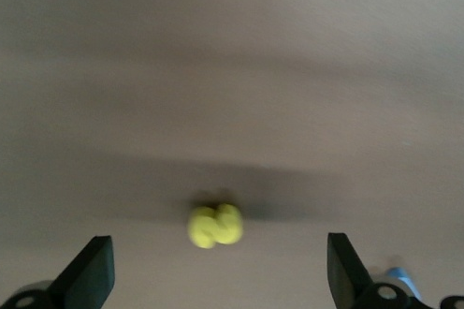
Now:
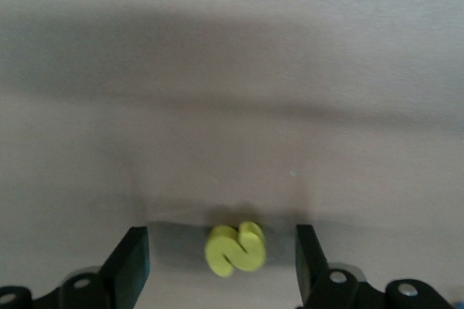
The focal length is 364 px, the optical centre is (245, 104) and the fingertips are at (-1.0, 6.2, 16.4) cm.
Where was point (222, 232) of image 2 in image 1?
[201, 212]
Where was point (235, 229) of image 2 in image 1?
[213, 209]
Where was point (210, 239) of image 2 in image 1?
[191, 218]
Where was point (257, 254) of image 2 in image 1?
[236, 230]
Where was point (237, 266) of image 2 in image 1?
[216, 240]
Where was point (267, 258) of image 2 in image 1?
[244, 233]
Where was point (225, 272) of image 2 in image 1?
[206, 245]
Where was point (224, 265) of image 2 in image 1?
[204, 239]
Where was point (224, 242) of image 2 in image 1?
[203, 221]
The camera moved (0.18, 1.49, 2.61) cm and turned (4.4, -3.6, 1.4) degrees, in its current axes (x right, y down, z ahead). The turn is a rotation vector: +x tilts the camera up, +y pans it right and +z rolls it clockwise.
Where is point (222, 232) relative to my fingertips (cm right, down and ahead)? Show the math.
Match in image 1: (201, 212)
Lens distortion: small, but there's too little parallax to triangulate reliably
Depth by eye ≈ 15.0 cm
Right of the camera = (x - centre x) * depth / focal length = (222 - 245) * 15.0 / 364 = -0.9 cm
Down from the camera = (y - centre y) * depth / focal length = (232 - 104) * 15.0 / 364 = 5.3 cm
Offset = (right, down, depth) - fingertips = (-0.9, 5.3, 15.0) - (-1.0, 6.2, 16.4) = (0.1, -0.9, -1.4) cm
Between the fingers? maybe
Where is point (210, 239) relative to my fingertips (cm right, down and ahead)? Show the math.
Match in image 1: (191, 218)
Lens distortion: small
Without the rotation = (191, 218) rotated by (-4.4, 3.6, -1.4) degrees = (216, 250)
Disparity in y = 250 - 239 = 11 px
Pixels from centre = 250 - 104 = 146 px
Depth = (focal length * move down - pixels from centre * move ahead) / disparity = (364 * 1.49 - 146 * 2.61) / 11 = (542.36 - 381.06) / 11 = 161.3 / 11 = 14.7 cm
Right of the camera = (x - centre x) * depth / focal length = (210 - 245) * 14.7 / 364 = -1.4 cm
Down from the camera = (y - centre y) * depth / focal length = (239 - 104) * 14.7 / 364 = 5.5 cm
Offset = (right, down, depth) - fingertips = (-1.4, 5.5, 14.7) - (-1.0, 6.2, 16.4) = (-0.4, -0.7, -1.7) cm
Between the fingers? yes
